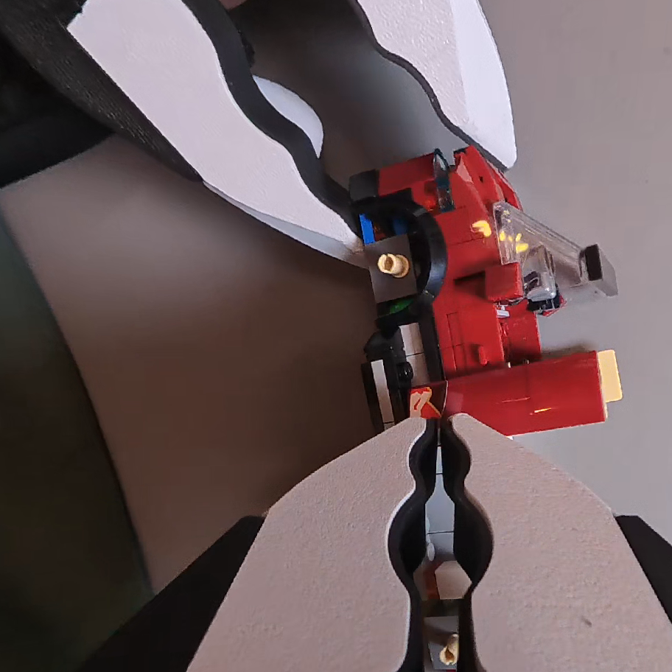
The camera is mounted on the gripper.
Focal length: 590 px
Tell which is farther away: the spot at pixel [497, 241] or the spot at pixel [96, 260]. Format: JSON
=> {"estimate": "spot at pixel [96, 260]"}
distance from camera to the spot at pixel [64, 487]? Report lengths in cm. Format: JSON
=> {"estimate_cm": 27.1}
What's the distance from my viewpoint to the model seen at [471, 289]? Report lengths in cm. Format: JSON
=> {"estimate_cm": 15.0}
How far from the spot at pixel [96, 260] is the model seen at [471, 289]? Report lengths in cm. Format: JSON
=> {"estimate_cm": 19.8}
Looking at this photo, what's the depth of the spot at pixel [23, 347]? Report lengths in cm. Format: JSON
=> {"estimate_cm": 28.7}
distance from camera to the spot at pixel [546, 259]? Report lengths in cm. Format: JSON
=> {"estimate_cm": 14.9}
